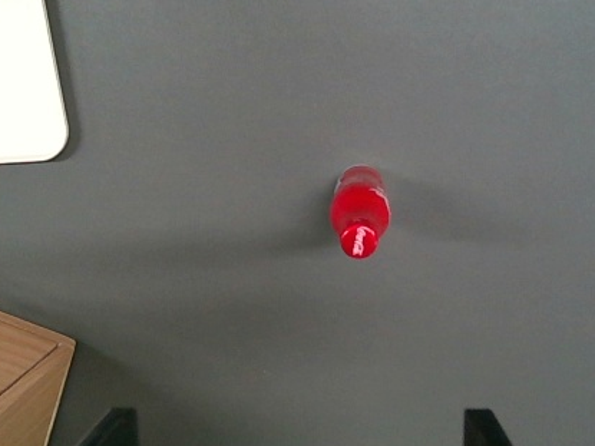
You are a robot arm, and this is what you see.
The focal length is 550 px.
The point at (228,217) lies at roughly 60.8 cm from the camera.
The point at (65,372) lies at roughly 66.6 cm from the camera.
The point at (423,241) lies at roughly 59.3 cm from the camera.
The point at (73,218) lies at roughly 62.7 cm from the camera.
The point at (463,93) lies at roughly 55.0 cm from the camera.
